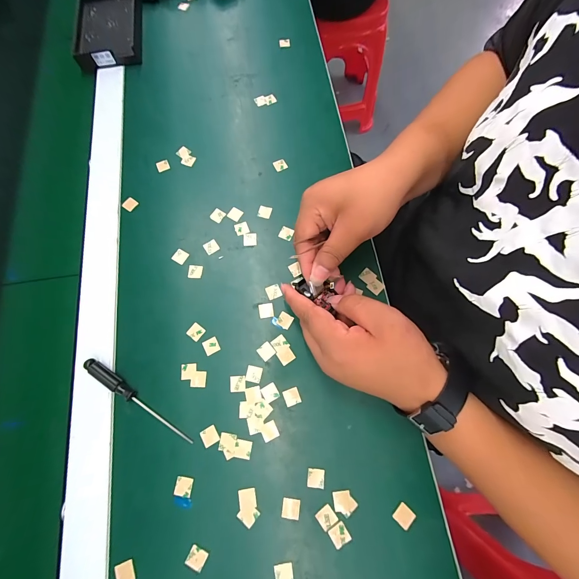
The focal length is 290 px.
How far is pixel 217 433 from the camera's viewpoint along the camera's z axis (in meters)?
0.280

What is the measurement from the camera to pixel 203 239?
33.5 centimetres

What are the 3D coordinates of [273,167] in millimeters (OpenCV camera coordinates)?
(-23, -160, 366)

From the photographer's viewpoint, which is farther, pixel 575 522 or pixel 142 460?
pixel 142 460

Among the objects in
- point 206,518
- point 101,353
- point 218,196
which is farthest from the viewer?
point 218,196

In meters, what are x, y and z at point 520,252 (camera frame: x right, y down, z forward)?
(0.156, -0.026, 0.202)

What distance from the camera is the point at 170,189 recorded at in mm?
353

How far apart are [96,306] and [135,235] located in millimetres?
93

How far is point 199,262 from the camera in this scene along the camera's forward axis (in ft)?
1.077

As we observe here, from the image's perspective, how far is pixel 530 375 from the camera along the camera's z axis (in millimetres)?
196

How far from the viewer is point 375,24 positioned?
0.915 metres

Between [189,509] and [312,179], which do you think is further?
[312,179]

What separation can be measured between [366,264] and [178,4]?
52.6 cm

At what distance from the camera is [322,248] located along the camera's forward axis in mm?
270

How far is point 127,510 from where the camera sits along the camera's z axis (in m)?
0.260

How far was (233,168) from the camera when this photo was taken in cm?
36.2

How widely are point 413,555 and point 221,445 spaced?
0.189 meters

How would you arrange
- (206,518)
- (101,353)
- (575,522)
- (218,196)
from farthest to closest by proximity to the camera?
(218,196)
(101,353)
(206,518)
(575,522)

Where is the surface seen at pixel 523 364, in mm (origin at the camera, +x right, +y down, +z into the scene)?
(156, 50, 201)

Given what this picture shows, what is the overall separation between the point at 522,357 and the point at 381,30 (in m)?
1.172

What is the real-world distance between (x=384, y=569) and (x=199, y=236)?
1.189 feet

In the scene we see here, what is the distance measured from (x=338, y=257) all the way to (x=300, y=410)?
0.155 meters

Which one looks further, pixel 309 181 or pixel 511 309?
pixel 309 181
